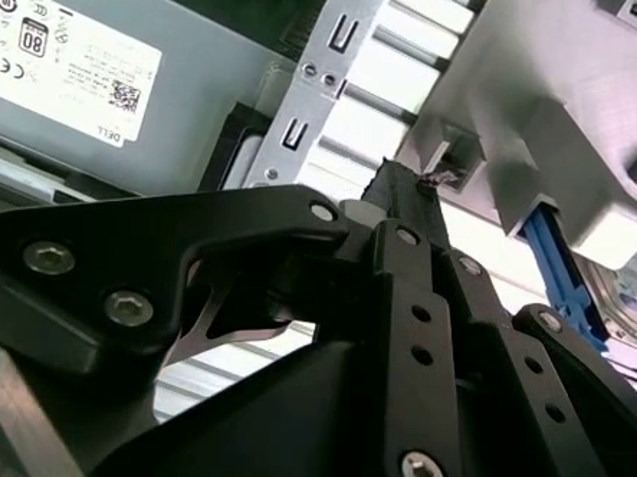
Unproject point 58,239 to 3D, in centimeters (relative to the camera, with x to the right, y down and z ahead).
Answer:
(-3.6, 0.0, 8.1)

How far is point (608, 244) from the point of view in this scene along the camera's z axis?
237 mm

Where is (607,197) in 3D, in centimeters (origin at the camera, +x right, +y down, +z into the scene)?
(12.2, -1.7, 23.2)

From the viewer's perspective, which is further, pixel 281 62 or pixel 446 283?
pixel 281 62

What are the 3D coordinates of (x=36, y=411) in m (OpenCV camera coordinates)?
(-0.034, 0.021, 0.072)

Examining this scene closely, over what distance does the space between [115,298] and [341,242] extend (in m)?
0.051

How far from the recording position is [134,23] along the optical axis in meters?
0.195

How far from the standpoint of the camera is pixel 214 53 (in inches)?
7.77

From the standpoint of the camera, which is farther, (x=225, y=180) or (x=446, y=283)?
(x=225, y=180)

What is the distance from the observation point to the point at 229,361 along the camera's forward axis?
49.4 cm

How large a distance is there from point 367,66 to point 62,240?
29.7cm

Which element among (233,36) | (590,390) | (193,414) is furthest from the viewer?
(233,36)

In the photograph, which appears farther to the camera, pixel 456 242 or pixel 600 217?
pixel 456 242

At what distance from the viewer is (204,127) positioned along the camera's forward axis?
0.212 metres

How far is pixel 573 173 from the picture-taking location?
275 millimetres

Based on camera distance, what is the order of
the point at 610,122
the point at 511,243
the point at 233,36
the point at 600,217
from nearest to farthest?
the point at 233,36 < the point at 600,217 < the point at 610,122 < the point at 511,243

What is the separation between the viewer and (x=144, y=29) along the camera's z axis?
0.642 ft

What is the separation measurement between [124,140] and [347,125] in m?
0.184

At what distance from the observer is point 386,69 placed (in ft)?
1.149

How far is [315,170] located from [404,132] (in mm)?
66

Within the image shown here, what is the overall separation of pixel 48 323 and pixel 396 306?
0.050 m

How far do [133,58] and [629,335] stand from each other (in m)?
0.241

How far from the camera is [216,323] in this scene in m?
0.108
